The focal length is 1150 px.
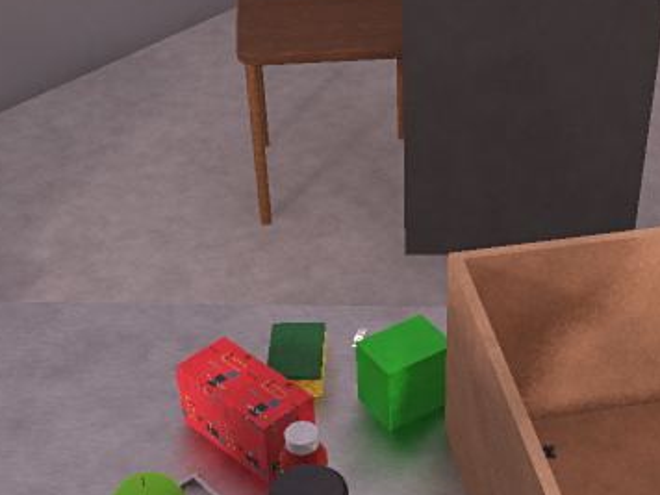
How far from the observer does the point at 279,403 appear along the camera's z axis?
1.098m

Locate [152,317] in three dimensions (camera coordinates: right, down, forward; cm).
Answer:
(-20.2, 8.1, 133.6)

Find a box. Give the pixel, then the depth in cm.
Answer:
(241, 405), 109.8 cm

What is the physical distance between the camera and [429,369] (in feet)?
3.771

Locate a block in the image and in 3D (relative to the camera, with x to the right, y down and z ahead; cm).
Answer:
(403, 371), at (7.2, 12.3, 113.0)

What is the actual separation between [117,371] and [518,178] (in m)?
1.502

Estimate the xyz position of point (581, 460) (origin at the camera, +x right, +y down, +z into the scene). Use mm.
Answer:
(247, 210, 1111)

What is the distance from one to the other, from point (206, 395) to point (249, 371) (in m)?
0.047

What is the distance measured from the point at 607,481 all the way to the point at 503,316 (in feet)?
0.632

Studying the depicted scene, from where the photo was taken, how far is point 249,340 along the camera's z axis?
129.5cm

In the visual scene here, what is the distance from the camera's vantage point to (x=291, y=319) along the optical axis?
4.333 feet

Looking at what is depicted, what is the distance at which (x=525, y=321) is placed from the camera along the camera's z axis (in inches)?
42.61

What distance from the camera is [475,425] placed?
100.7 cm

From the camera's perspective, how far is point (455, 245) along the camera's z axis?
2.703m

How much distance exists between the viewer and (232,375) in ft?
3.720
